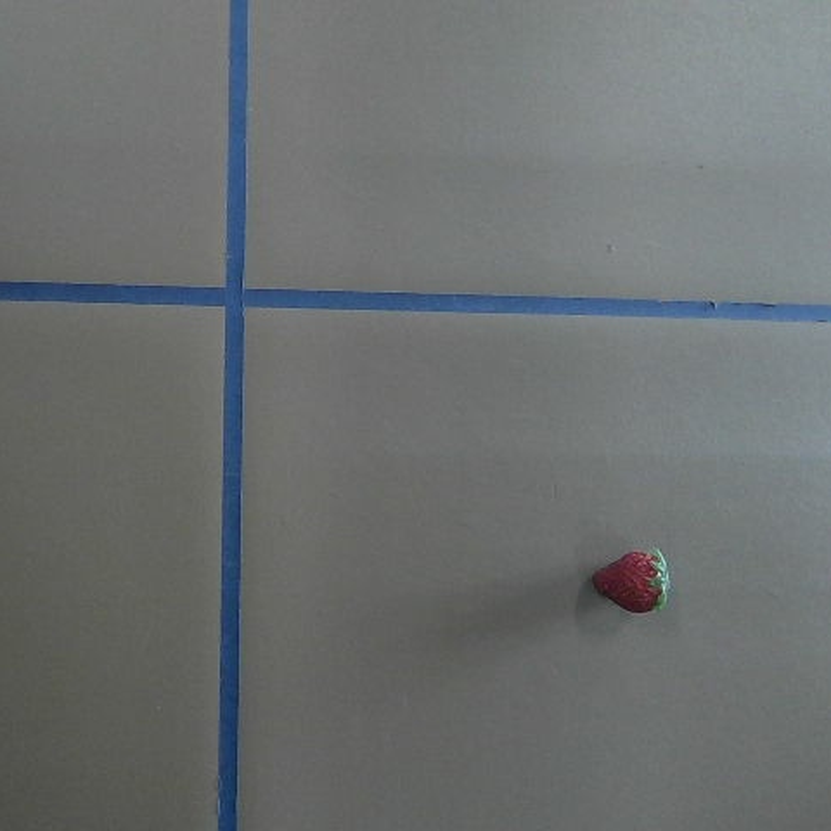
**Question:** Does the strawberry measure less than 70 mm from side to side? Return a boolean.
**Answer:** True

